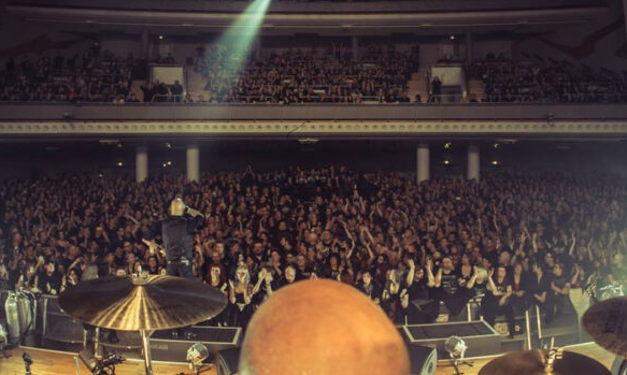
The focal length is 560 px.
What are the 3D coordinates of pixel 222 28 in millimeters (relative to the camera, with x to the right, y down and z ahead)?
(-3694, -6438, 23267)

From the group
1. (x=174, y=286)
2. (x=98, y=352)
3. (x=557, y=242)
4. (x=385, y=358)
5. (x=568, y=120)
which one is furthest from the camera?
(x=568, y=120)

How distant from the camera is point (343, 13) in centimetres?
2166

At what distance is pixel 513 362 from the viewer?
334 cm

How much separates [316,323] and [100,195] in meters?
16.3

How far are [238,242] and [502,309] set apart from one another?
4.75 meters

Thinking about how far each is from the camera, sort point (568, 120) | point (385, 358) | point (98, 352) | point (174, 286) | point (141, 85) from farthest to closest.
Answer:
point (141, 85) → point (568, 120) → point (98, 352) → point (174, 286) → point (385, 358)

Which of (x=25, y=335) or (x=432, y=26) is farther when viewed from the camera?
(x=432, y=26)

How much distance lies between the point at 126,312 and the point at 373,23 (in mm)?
20106

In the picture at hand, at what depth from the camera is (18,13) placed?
2124 centimetres

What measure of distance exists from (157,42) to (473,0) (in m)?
13.1

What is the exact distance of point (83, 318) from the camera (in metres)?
3.39

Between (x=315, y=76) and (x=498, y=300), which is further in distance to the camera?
(x=315, y=76)

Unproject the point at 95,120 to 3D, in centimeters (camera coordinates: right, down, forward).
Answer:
(-672, -202, 1757)

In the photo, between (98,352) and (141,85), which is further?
(141,85)

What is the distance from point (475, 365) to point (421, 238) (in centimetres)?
422

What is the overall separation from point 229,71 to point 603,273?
54.1 feet

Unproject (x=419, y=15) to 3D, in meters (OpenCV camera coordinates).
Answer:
(4.08, -6.51, 21.49)

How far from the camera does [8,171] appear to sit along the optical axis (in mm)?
21063

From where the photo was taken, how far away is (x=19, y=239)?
10.3 m

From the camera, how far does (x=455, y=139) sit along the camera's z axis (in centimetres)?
1830

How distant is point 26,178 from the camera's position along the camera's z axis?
66.7 feet

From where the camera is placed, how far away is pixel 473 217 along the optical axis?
12741 millimetres
